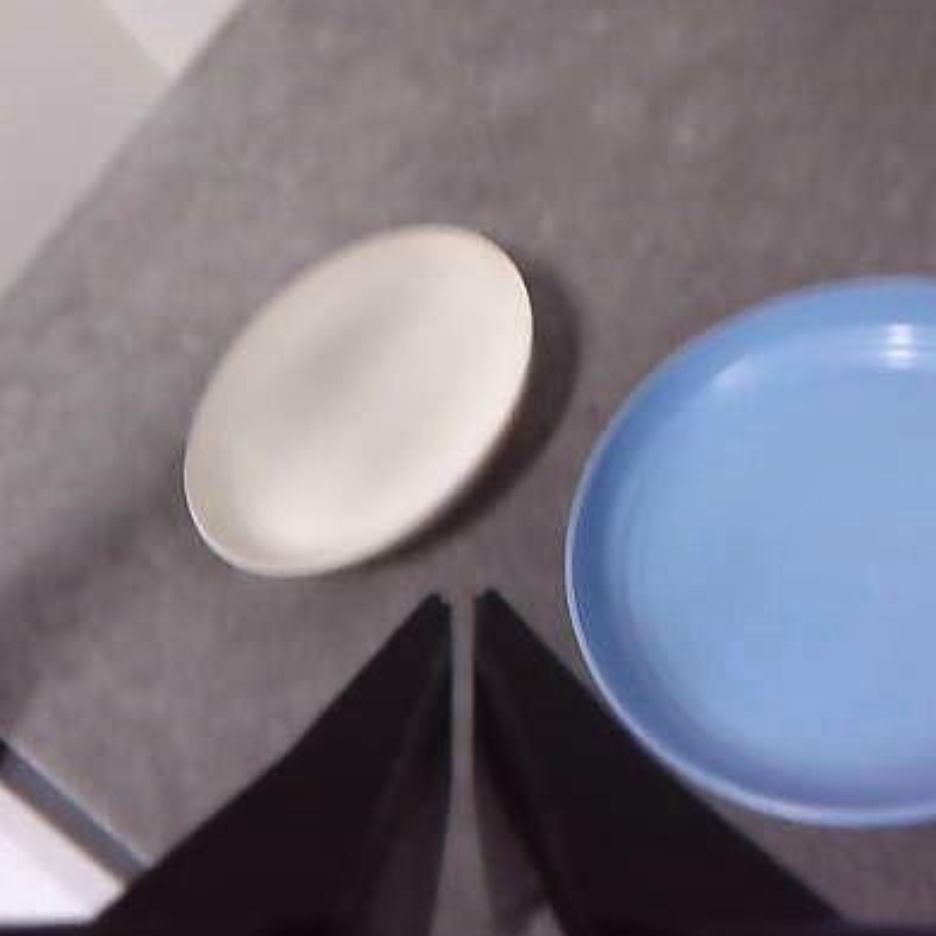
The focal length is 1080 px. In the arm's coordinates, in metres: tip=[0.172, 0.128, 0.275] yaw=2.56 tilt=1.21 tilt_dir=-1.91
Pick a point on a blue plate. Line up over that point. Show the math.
Blue plate: pixel (882, 546)
Going straight down, the gripper lands: below the picture
Gap right in the picture ≈ 0.020 m
Gap up in the picture ≈ 0.150 m
Picture right, in the arm's axes = (cos(yaw), sin(yaw)) = (cos(2.56), sin(2.56)) = (-0.836, 0.549)
Picture up, in the arm's axes = (-sin(yaw), cos(yaw)) = (-0.549, -0.836)
Move = gap right × picture right + gap up × picture up = 0.020 × (-0.836, 0.549) + 0.150 × (-0.549, -0.836) = (-0.099, -0.114) m
Goal = tip + move = (0.172, 0.128) + (-0.099, -0.114) = (0.073, 0.014) m
Distance to move = √((-0.099)² + (-0.114)²) = 0.151 m
Lined up already (within 0.02 m)? 0.151 ≥ 0.02, so no
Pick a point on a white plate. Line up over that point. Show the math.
White plate: pixel (360, 398)
Going straight down, the gripper lands: below the picture
Gap right in the picture ≈ -0.193 m
Gap up in the picture ≈ 0.298 m
Picture right, in the arm's axes = (cos(yaw), sin(yaw)) = (cos(2.56), sin(2.56)) = (-0.836, 0.549)
Picture up, in the arm's axes = (-sin(yaw), cos(yaw)) = (-0.549, -0.836)
Move = gap right × picture right + gap up × picture up = -0.193 × (-0.836, 0.549) + 0.298 × (-0.549, -0.836) = (-0.002, -0.355) m
Goal = tip + move = (0.172, 0.128) + (-0.002, -0.355) = (0.170, -0.227) m
Distance to move = √((-0.002)² + (-0.355)²) = 0.355 m
Lined up already (within 0.02 m)? 0.355 ≥ 0.02, so no
